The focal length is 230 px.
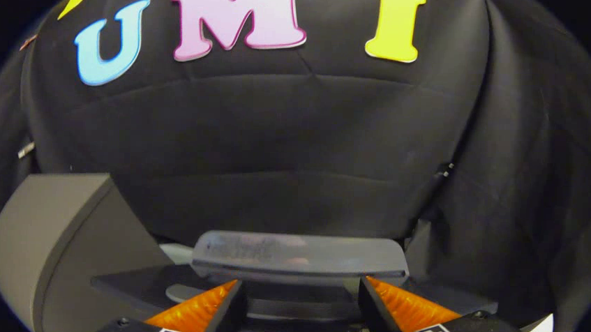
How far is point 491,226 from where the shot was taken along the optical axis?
0.463 metres

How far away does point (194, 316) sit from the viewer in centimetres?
8.3

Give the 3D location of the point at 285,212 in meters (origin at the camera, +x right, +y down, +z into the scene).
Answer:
(-0.038, 0.203, 0.844)

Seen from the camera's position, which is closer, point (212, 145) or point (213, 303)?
point (213, 303)

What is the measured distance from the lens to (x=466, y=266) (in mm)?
502

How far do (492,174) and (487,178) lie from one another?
0.093 ft

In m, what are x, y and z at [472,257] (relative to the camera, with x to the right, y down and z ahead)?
(0.576, 0.329, 0.497)

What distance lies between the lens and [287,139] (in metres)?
0.686

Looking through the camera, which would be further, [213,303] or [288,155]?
[288,155]

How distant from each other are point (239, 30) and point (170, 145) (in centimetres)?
47.2

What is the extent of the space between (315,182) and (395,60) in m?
0.532

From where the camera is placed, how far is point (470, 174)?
595mm

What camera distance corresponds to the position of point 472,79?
53.1cm

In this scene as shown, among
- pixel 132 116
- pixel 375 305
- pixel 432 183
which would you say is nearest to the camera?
pixel 375 305

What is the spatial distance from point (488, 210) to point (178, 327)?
0.789 m

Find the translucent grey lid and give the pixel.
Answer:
(298, 255)

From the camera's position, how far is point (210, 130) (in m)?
0.657

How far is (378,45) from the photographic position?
0.512m
